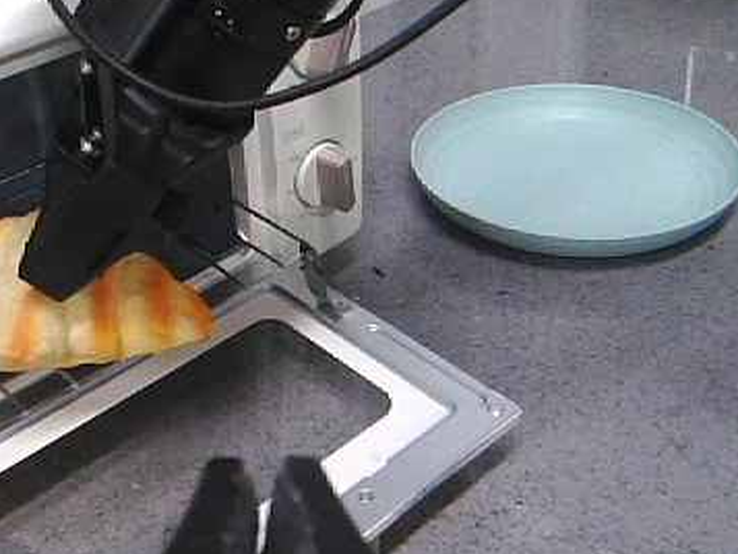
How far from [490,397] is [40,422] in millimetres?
196

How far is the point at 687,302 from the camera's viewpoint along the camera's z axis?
564mm

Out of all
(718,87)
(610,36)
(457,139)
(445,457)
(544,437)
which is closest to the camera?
(445,457)

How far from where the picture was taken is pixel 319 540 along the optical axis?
0.092m

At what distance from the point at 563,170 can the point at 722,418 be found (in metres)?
0.224

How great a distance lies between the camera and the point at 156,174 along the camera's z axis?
34.3cm

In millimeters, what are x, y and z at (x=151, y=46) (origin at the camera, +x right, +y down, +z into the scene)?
(-71, -75, 325)

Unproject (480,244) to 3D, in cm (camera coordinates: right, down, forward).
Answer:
(6.5, -1.9, 60.8)

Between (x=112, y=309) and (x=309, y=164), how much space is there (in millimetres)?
155

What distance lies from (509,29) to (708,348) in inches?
16.38

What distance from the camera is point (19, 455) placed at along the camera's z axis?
41.9 centimetres

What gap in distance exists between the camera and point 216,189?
1.710 ft

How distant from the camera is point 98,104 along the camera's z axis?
1.121 feet

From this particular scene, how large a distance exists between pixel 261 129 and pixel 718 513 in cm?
26.1

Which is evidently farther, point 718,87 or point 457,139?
point 718,87

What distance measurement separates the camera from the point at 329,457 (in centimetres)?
42.7

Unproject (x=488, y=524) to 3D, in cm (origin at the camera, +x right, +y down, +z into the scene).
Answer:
(4.9, 10.3, 44.0)

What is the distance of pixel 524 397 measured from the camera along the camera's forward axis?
503 millimetres

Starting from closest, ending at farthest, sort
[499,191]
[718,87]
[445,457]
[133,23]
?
[133,23]
[445,457]
[499,191]
[718,87]

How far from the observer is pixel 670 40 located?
0.835 meters

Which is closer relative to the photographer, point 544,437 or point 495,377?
point 544,437

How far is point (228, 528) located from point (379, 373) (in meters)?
0.377

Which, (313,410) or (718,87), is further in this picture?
(718,87)
